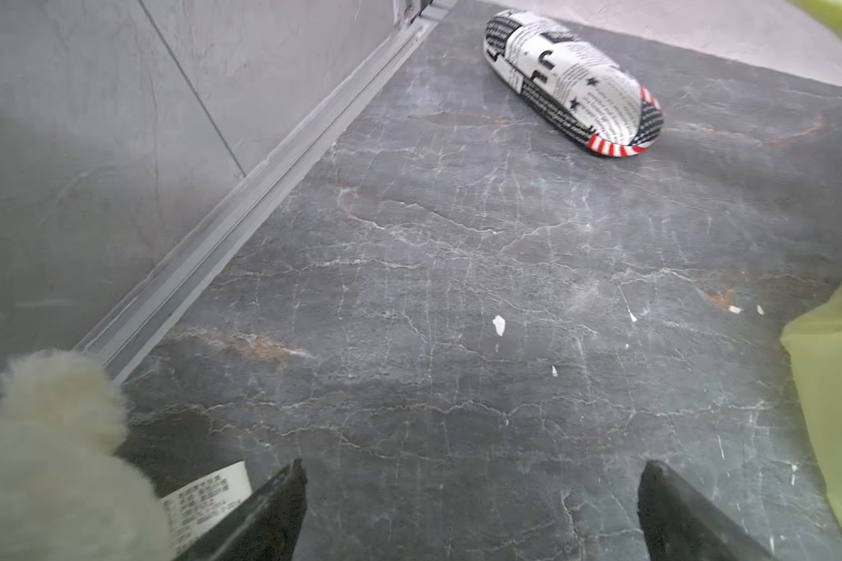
My fingers reach the newspaper-print roll near (558,71) once I move 56 millimetres to the right, 109 millimetres up and 204 millimetres forward.
